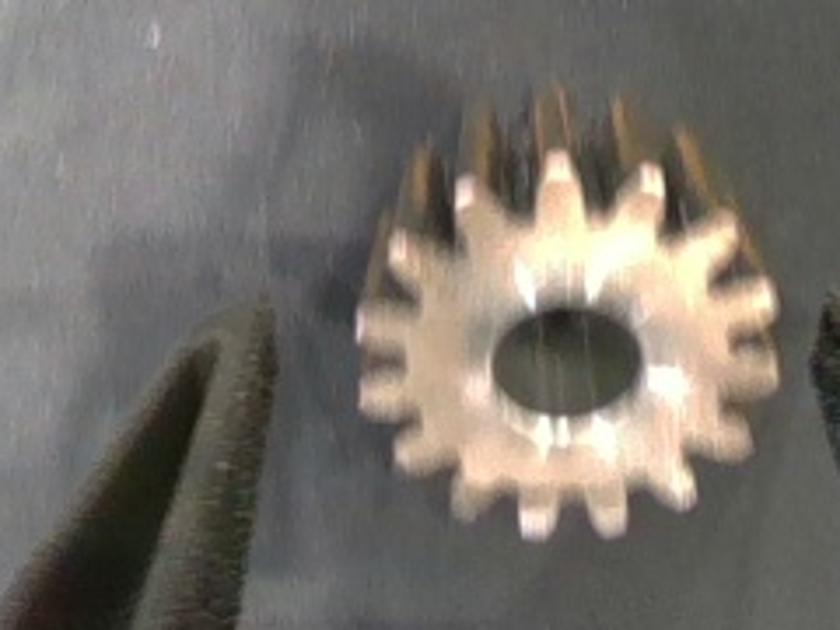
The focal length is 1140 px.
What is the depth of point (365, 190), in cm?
12.9
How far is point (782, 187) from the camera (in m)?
0.126
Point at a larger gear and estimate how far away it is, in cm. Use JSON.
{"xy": [568, 260], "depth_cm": 10.3}
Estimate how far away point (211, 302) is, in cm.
13.7
